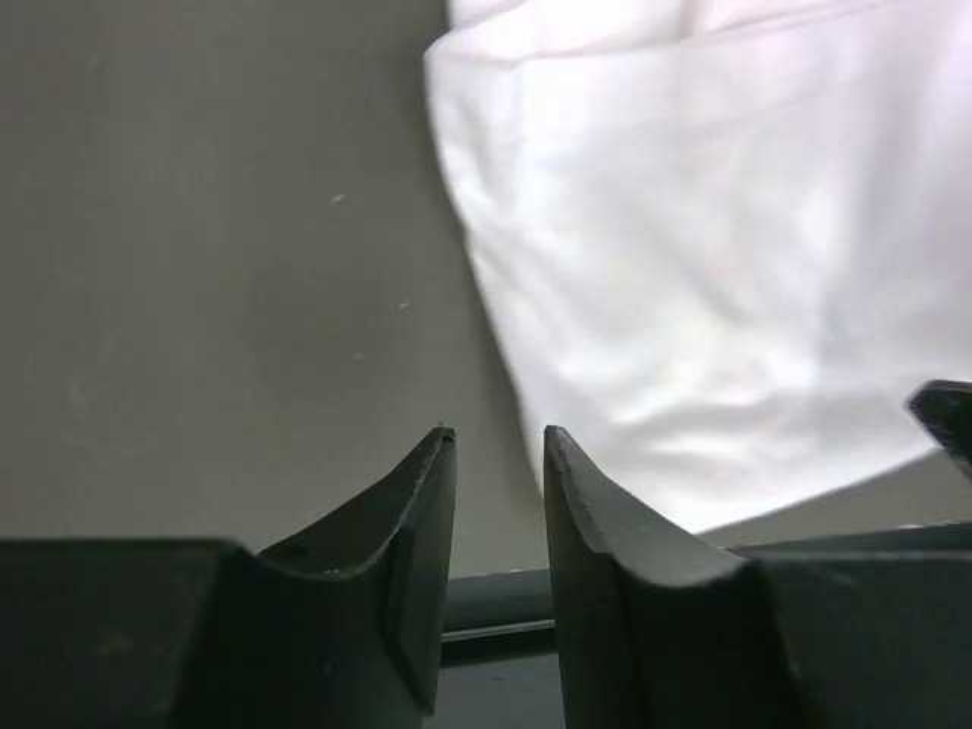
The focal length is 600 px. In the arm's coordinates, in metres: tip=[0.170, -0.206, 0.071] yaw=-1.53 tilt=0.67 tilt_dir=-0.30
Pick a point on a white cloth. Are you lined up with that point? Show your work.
White cloth: pixel (714, 193)
Spot straight below the gripper: (452, 375)
Gap right in the image ≈ 0.094 m
Gap up in the image ≈ 0.062 m
Image right, in the arm's axes = (cos(yaw), sin(yaw)) = (cos(-1.53), sin(-1.53)) = (0.041, -0.999)
Image up, in the arm's axes = (-sin(yaw), cos(yaw)) = (0.999, 0.041)
Move = gap right × image right + gap up × image up = 0.094 × (0.041, -0.999) + 0.062 × (0.999, 0.041) = (0.066, -0.091) m
New position = tip + move = (0.170, -0.206) + (0.066, -0.091) = (0.236, -0.297) m
Length of the move = √(0.066² + (-0.091)²) = 0.112 m
Lined up (within 0.02 m)? 0.112 ≥ 0.02, so no
